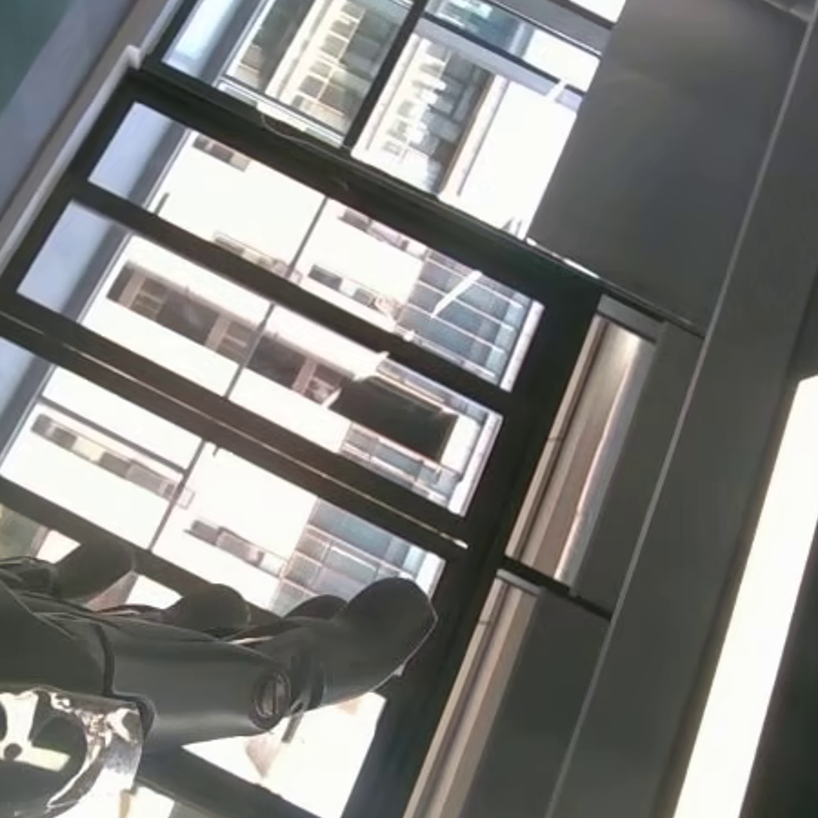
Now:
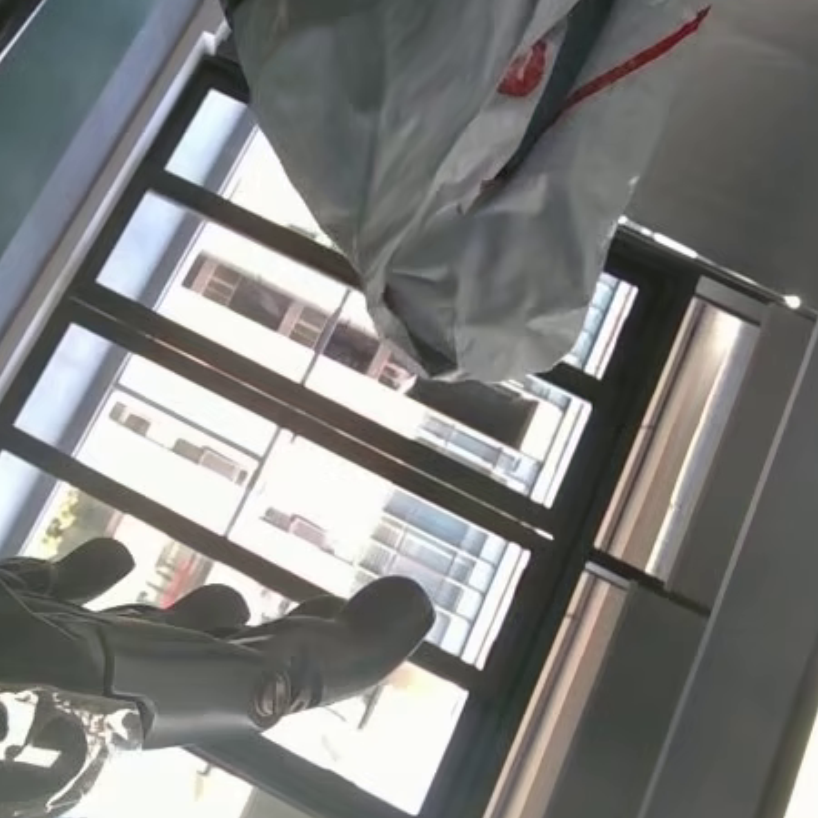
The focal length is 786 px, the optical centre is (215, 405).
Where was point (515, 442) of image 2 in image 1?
[435, 455]
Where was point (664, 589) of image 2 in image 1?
[570, 594]
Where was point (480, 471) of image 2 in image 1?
[402, 484]
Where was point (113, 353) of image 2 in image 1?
[36, 365]
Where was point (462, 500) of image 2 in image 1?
[383, 512]
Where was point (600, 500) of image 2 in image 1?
[511, 510]
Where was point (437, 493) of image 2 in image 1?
[359, 505]
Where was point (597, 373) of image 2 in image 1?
[509, 387]
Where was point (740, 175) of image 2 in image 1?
[638, 201]
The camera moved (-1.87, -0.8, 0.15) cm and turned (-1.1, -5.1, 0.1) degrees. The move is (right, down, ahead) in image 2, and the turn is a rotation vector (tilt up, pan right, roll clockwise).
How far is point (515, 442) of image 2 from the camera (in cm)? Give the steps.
Same point in image 1: (435, 455)
Lens distortion: small
Corrected for the turn = (435, 455) rotated by (1.1, 5.1, -0.1) degrees = (512, 441)
Parallax in x = 512 - 515 = -3 px, too small to triangulate
Estimated depth ≈ 225.2 cm
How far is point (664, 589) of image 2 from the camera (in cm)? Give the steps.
Same point in image 1: (570, 594)
Lens distortion: small
Corrected for the turn = (570, 594) rotated by (1.1, 5.1, -0.1) degrees = (656, 586)
Parallax in x = 656 - 664 = -8 px, too small to triangulate
Estimated depth ≈ 197.4 cm
